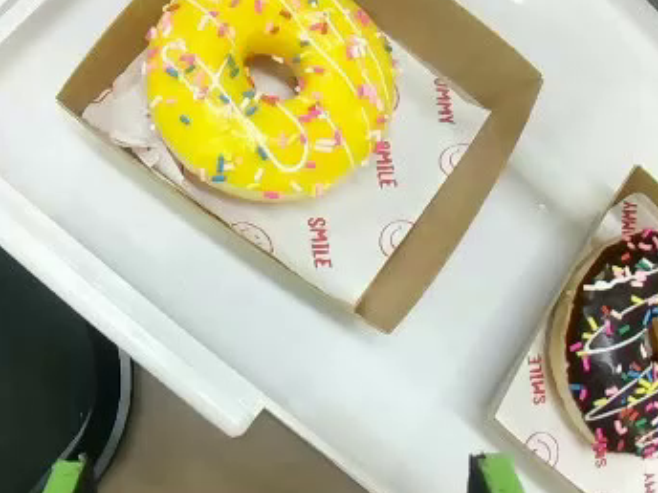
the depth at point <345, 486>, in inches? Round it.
9 inches

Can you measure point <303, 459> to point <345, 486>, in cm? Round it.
2 centimeters

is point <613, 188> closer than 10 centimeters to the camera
nope

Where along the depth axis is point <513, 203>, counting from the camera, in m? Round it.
0.28 meters

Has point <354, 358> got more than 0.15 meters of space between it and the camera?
yep

